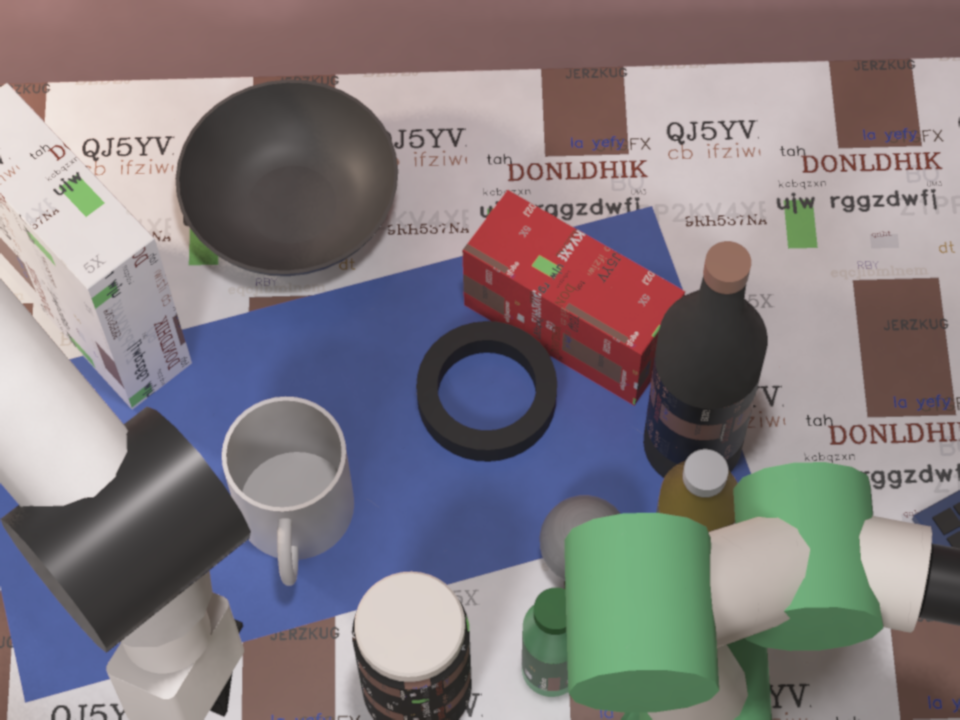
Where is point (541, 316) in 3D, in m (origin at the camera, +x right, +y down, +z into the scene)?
(0.047, -0.033, 1.709)

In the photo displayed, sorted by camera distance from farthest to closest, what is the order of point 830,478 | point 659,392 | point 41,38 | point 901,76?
point 41,38
point 901,76
point 659,392
point 830,478

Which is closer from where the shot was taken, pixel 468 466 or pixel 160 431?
pixel 160 431

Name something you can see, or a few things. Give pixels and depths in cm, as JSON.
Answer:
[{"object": "bottle", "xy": [706, 366], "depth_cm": 153.4}, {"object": "jar", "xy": [413, 649], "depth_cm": 150.5}]

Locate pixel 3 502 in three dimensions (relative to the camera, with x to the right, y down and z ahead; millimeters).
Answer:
(-363, 109, 1714)

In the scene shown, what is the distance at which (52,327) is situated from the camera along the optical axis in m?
1.777

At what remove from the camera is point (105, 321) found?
161.0 centimetres

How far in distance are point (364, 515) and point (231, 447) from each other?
5.04 inches

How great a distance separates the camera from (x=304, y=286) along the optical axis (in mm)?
1790

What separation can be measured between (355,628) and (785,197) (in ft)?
1.801

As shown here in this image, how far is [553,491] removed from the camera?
5.625ft

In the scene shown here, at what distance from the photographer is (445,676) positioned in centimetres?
151.7

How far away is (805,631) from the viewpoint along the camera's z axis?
4.499 feet

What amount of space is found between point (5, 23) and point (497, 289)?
2.029 ft

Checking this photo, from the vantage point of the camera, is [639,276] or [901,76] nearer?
[639,276]

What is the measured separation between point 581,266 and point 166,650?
1.850 ft

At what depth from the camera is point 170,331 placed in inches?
66.74

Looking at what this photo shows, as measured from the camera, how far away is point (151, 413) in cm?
116.6
